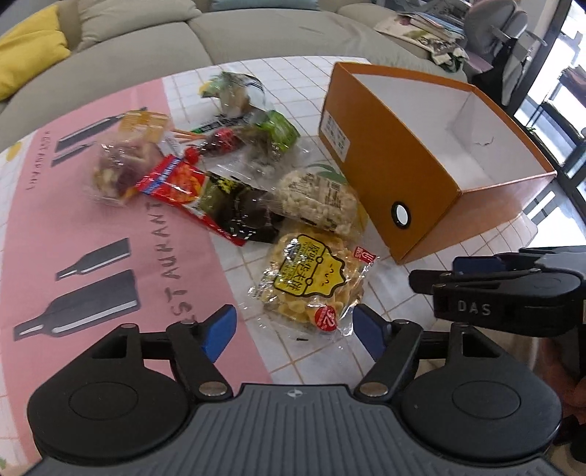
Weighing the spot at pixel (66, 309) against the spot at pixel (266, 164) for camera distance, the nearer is the spot at pixel (66, 309).
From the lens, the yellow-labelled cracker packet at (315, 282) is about 8 inches away.
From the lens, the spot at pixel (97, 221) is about 10 inches away.
